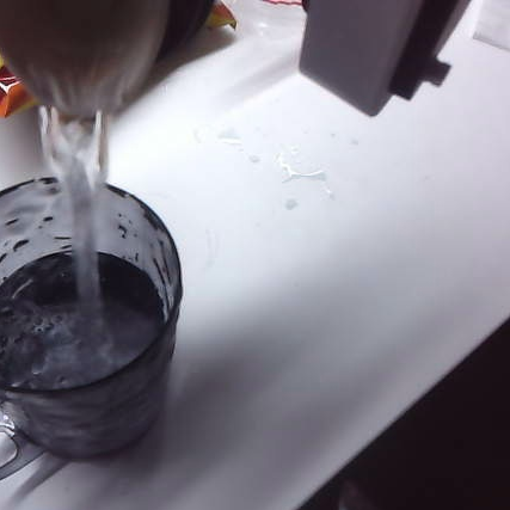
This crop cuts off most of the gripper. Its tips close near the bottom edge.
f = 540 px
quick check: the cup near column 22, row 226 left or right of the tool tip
left
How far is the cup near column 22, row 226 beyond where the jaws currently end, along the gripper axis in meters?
0.11 m
